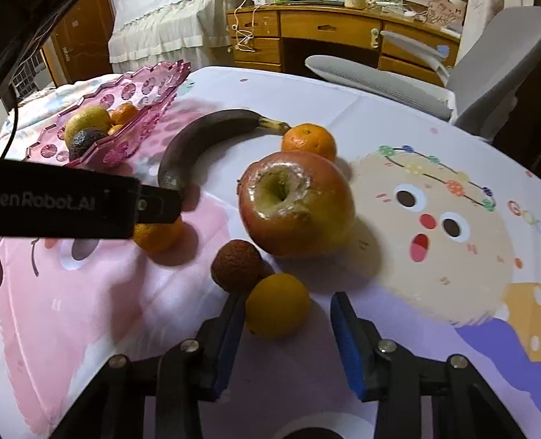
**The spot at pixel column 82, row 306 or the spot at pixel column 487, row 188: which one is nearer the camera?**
the spot at pixel column 82, row 306

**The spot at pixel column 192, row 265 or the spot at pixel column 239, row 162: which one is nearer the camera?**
the spot at pixel column 192, row 265

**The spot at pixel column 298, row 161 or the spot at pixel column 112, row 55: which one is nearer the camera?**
the spot at pixel column 298, row 161

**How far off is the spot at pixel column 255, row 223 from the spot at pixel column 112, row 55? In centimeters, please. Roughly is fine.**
269 centimetres

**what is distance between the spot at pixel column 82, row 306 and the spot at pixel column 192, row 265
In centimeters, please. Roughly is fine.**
11 centimetres

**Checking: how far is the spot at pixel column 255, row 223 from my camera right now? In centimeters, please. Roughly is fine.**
13 centimetres

